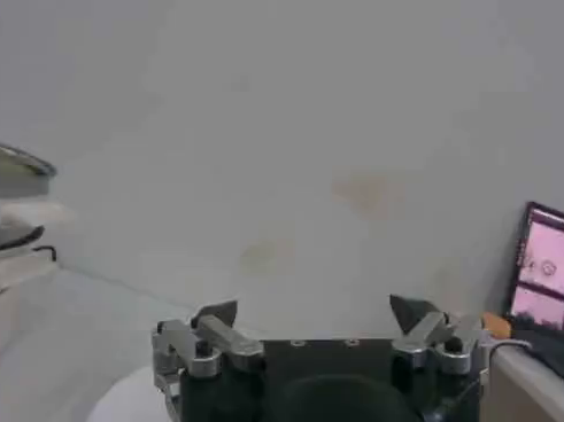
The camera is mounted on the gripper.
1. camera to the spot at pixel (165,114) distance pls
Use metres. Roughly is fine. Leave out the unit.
0.69
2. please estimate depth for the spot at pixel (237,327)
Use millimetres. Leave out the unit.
703
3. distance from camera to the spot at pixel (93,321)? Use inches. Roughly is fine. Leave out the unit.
23
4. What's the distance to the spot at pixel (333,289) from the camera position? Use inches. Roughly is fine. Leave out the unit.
28
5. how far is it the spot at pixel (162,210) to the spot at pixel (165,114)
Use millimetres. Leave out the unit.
176
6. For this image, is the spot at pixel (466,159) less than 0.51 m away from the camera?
nope
